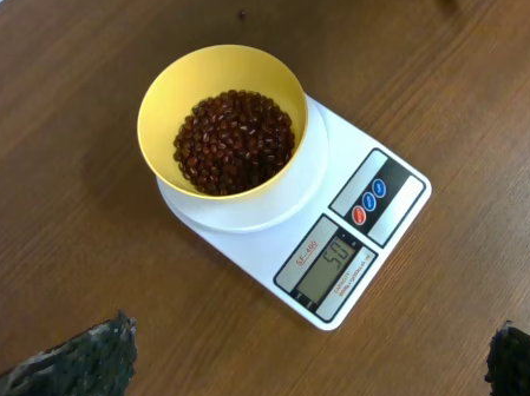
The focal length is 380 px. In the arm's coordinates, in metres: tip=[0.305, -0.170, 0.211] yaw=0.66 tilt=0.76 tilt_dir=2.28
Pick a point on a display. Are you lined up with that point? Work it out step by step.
Display: at (332, 262)
Going straight down, the gripper lands at: (329, 335)
Offset right in the picture ≈ 0.003 m
Offset up in the picture ≈ 0.056 m
Picture right, in the arm's axes = (cos(yaw), sin(yaw)) = (cos(0.66), sin(0.66)) = (0.790, 0.613)
Picture up, in the arm's axes = (-sin(yaw), cos(yaw)) = (-0.613, 0.790)
Move = offset right × picture right + offset up × picture up = 0.003 × (0.790, 0.613) + 0.056 × (-0.613, 0.790) = (-0.032, 0.046) m
Target = tip + move = (0.305, -0.170) + (-0.032, 0.046) = (0.273, -0.124) m
Distance to move = √((-0.032)² + 0.046²) = 0.056 m
Lined up (within 0.02 m)? 0.056 ≥ 0.02, so no
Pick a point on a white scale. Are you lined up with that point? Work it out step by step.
White scale: at (311, 236)
Going straight down, the gripper lands at: (329, 335)
Offset right in the picture ≈ -0.015 m
Offset up in the picture ≈ 0.076 m
Picture right, in the arm's axes = (cos(yaw), sin(yaw)) = (cos(0.66), sin(0.66)) = (0.790, 0.613)
Picture up, in the arm's axes = (-sin(yaw), cos(yaw)) = (-0.613, 0.790)
Move = offset right × picture right + offset up × picture up = -0.015 × (0.790, 0.613) + 0.076 × (-0.613, 0.790) = (-0.058, 0.051) m
Target = tip + move = (0.305, -0.170) + (-0.058, 0.051) = (0.247, -0.119) m
Distance to move = √((-0.058)² + 0.051²) = 0.077 m
Lined up (within 0.02 m)? 0.077 ≥ 0.02, so no
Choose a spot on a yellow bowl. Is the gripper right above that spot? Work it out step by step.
Yellow bowl: at (224, 67)
Going straight down, the gripper lands at: (329, 335)
Offset right in the picture ≈ -0.080 m
Offset up in the picture ≈ 0.199 m
Picture right, in the arm's axes = (cos(yaw), sin(yaw)) = (cos(0.66), sin(0.66)) = (0.790, 0.613)
Picture up, in the arm's axes = (-sin(yaw), cos(yaw)) = (-0.613, 0.790)
Move = offset right × picture right + offset up × picture up = -0.080 × (0.790, 0.613) + 0.199 × (-0.613, 0.790) = (-0.185, 0.108) m
Target = tip + move = (0.305, -0.170) + (-0.185, 0.108) = (0.120, -0.062) m
Distance to move = √((-0.185)² + 0.108²) = 0.214 m
Lined up (within 0.02 m)? 0.214 ≥ 0.02, so no
